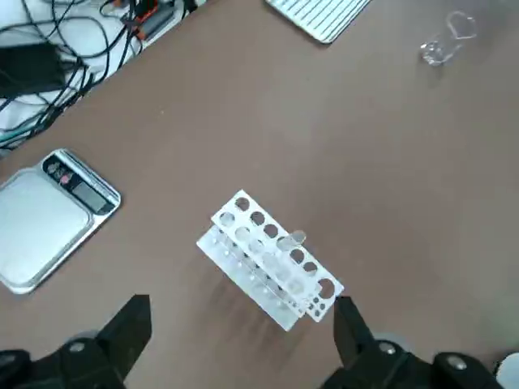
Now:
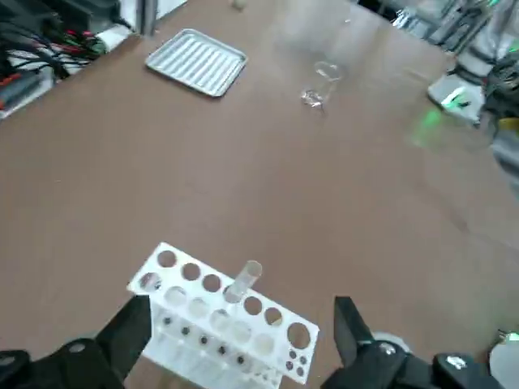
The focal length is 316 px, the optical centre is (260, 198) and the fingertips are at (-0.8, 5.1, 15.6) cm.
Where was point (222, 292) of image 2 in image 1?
[276, 240]
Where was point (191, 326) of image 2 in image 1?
[249, 256]
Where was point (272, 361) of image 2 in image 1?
[300, 299]
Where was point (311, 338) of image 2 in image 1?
[334, 294]
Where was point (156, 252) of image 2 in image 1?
[236, 197]
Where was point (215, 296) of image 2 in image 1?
[270, 241]
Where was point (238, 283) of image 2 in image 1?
[289, 238]
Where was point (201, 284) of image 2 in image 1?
[263, 230]
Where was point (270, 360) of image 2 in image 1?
[298, 298]
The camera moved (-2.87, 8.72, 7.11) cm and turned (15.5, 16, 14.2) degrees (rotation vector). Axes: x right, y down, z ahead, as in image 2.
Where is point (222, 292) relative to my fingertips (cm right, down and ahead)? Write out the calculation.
In image 1: (276, 240)
Lens distortion: small
Without the rotation = (276, 240) rotated by (-15.5, -16, -14.2) degrees = (207, 340)
Shift in y = 340 - 292 = 48 px
Pixels from centre = 340 - 198 = 142 px
Depth = (focal length * move down - pixels from centre * move ahead) / shift = (316 * 8.72 - 142 * 7.11) / 48 = (2755.52 - 1009.62) / 48 = 1745.9 / 48 = 36.4 cm
Right of the camera = (x - centre x) * depth / focal length = (222 - 260) * 36.4 / 316 = -4.4 cm
Down from the camera = (y - centre y) * depth / focal length = (292 - 198) * 36.4 / 316 = 10.8 cm
From the fingertips = (right, down, depth) - fingertips = (-4.4, 10.8, 36.4) - (-0.8, 5.1, 15.6) = (-3.6, 5.7, 20.8) cm
Is that point where the fingertips would close? no
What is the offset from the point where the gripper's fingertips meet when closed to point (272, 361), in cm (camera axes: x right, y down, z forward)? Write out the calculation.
In image 1: (300, 299)
Lens distortion: small
Without the rotation = (300, 299) rotated by (-15.5, -16, -14.2) degrees = (249, 399)
Shift in y = 399 - 361 = 38 px
Pixels from centre = 399 - 198 = 201 px
Depth = (focal length * move down - pixels from centre * move ahead) / shift = (316 * 8.72 - 201 * 7.11) / 38 = (2755.52 - 1429.11) / 38 = 1326.41 / 38 = 34.9 cm
Right of the camera = (x - centre x) * depth / focal length = (272 - 260) * 34.9 / 316 = 1.3 cm
Down from the camera = (y - centre y) * depth / focal length = (361 - 198) * 34.9 / 316 = 18.0 cm
From the fingertips = (right, down, depth) - fingertips = (1.3, 18.0, 34.9) - (-0.8, 5.1, 15.6) = (2.1, 12.9, 19.3) cm
Is that point where the fingertips would close? no
